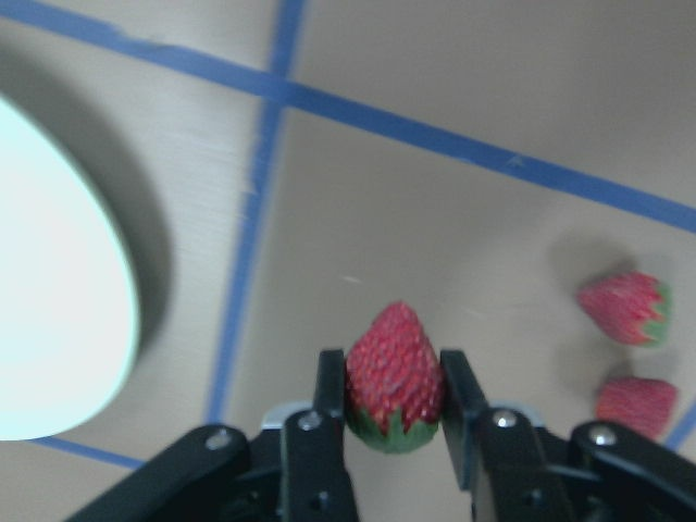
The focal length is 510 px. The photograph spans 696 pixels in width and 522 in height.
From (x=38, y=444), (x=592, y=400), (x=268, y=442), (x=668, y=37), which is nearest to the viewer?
(x=268, y=442)

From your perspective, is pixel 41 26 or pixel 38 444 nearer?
pixel 41 26

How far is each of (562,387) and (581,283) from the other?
0.214 feet

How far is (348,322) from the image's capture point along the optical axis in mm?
266

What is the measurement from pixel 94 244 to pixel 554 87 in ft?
0.715

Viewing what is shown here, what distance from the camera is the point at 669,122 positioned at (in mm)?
209

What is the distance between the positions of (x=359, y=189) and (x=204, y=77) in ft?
0.268

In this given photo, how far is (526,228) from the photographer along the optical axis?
0.236 m

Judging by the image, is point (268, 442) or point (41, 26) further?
point (41, 26)

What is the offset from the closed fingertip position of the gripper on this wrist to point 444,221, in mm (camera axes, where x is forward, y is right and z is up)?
(79, 30, 57)

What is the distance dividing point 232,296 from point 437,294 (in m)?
0.104

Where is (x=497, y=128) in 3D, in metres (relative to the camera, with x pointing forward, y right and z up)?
(0.216, 0.060, 0.056)

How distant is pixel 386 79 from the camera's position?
0.212 m

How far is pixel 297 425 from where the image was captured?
10.9 cm

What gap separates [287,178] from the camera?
0.233 metres

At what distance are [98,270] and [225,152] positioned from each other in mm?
89

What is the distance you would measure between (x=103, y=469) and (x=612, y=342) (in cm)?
31.6

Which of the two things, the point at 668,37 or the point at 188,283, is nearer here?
the point at 668,37

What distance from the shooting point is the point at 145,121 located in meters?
0.221

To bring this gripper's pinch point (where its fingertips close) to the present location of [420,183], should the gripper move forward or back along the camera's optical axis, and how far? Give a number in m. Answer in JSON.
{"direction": "forward", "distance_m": 0.072}

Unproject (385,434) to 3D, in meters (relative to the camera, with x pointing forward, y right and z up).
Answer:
(0.136, 0.008, -0.047)

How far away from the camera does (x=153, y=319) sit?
26.8 centimetres

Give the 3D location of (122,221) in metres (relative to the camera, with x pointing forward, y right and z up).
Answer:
(0.244, -0.113, 0.018)

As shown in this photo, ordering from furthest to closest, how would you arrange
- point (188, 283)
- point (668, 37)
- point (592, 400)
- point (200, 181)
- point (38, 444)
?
point (38, 444) > point (592, 400) > point (188, 283) > point (200, 181) > point (668, 37)

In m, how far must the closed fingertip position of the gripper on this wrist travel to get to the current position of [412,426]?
0.026

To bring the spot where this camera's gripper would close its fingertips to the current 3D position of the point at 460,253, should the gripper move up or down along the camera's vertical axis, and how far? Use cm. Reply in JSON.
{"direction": "up", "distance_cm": 4.1}

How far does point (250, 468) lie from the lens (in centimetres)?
10.5
